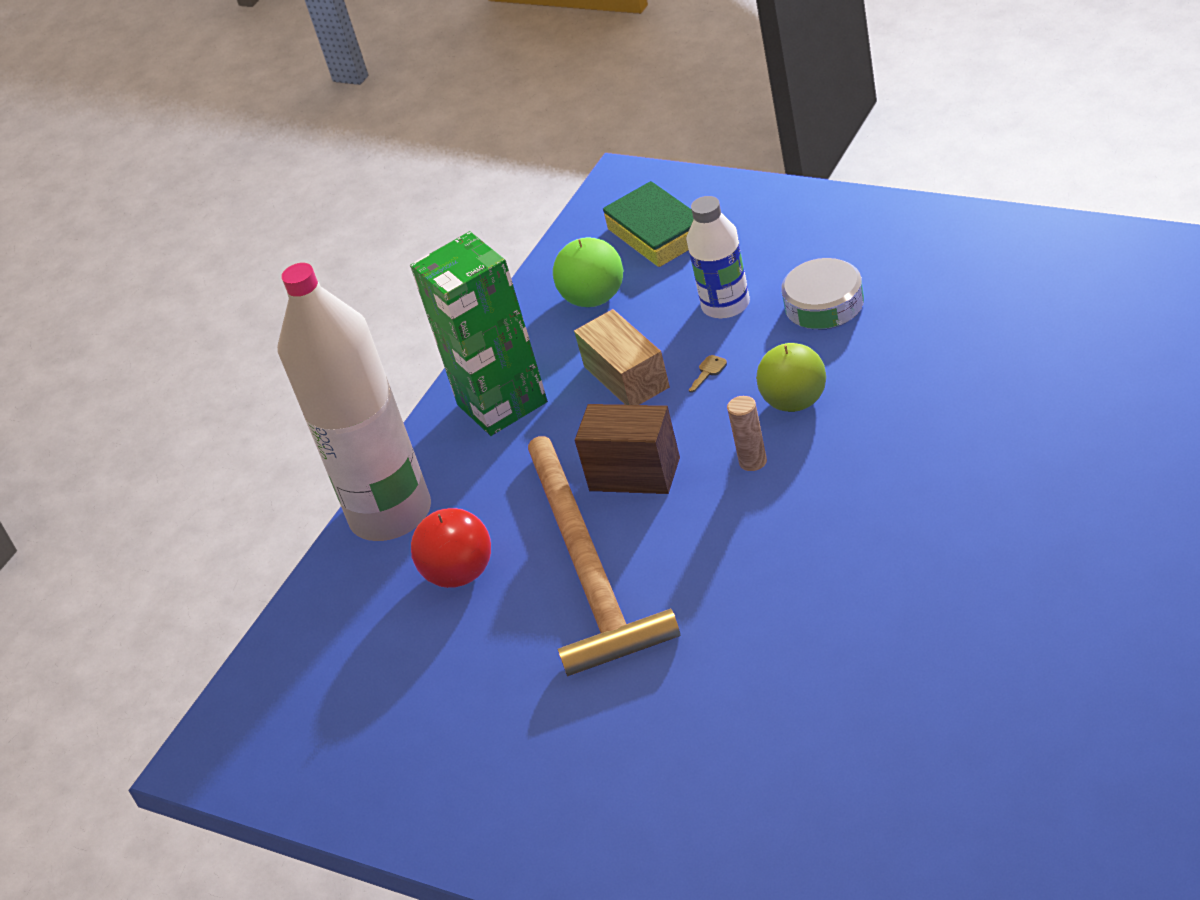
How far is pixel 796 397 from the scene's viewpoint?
6.453ft

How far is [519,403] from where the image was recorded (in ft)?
6.796

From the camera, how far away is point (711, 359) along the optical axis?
82.09 inches

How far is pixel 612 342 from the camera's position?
2.064 meters

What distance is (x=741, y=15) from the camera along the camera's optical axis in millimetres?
4023

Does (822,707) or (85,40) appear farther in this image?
(85,40)

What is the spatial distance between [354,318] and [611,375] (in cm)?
31.9

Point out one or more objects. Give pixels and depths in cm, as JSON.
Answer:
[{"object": "can", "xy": [822, 293], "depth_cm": 207.7}, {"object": "cylinder", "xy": [747, 433], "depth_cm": 191.9}]

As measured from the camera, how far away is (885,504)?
1.885 meters

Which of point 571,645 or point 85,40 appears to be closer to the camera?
point 571,645

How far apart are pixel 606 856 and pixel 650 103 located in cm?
242.5

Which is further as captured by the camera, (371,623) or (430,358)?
(430,358)

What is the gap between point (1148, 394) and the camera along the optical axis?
6.302 feet

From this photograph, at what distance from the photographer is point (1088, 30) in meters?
3.733

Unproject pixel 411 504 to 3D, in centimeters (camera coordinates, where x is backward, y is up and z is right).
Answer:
(-197.7, -5.4, -18.8)

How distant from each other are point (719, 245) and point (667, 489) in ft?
0.944

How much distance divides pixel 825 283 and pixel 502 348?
13.84 inches

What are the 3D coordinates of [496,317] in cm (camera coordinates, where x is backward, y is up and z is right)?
(-199.6, 13.4, -10.4)
